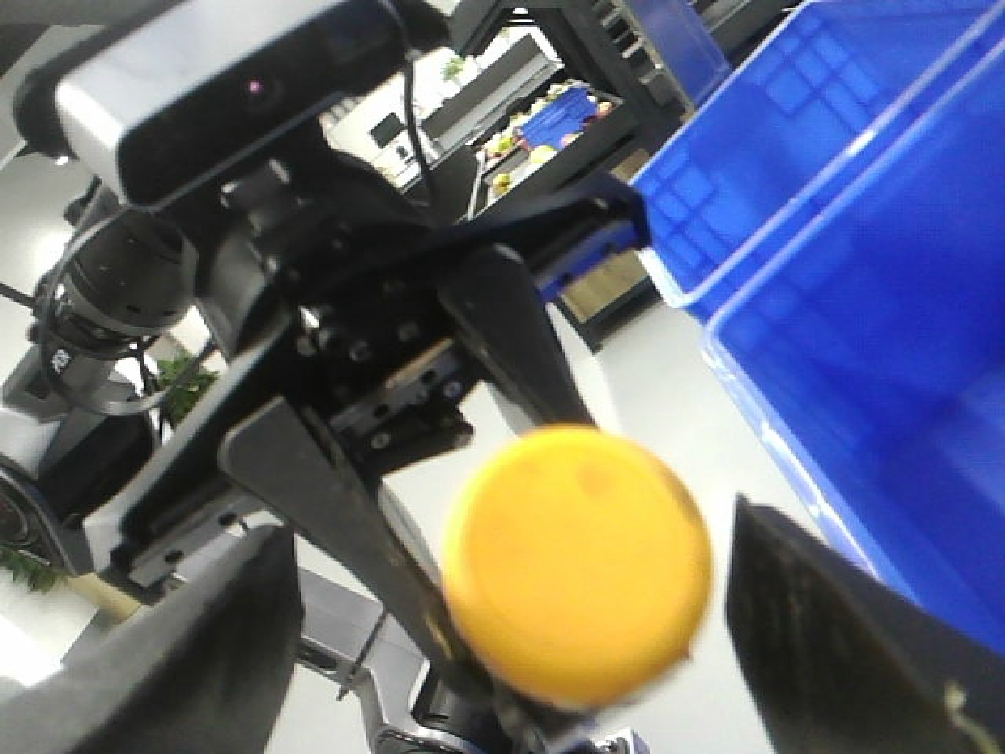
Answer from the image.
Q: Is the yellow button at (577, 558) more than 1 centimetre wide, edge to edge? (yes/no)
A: Yes.
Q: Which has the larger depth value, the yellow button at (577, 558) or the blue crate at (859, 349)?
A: The blue crate.
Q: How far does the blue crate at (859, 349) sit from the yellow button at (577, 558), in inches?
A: 18.5 inches.
